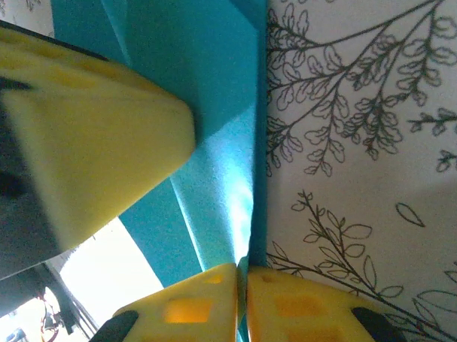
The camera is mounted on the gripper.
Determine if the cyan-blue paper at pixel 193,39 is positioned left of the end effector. Yes.
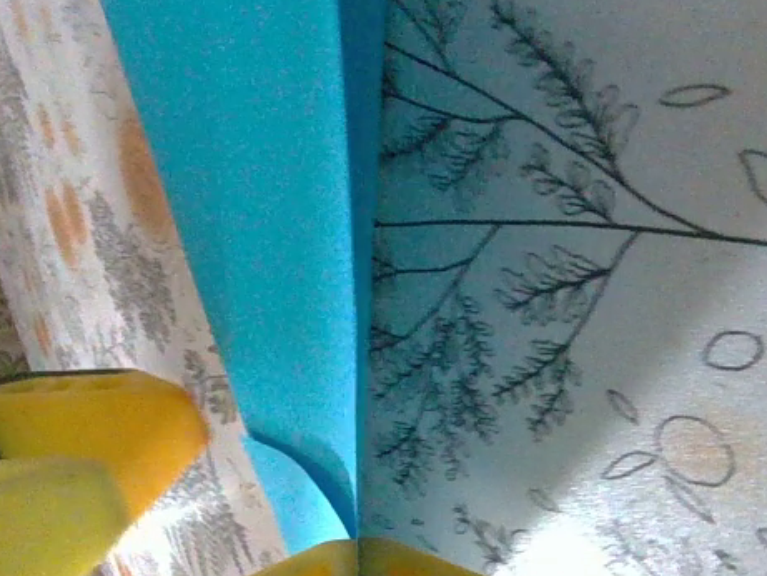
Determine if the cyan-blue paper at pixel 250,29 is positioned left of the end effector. Yes.
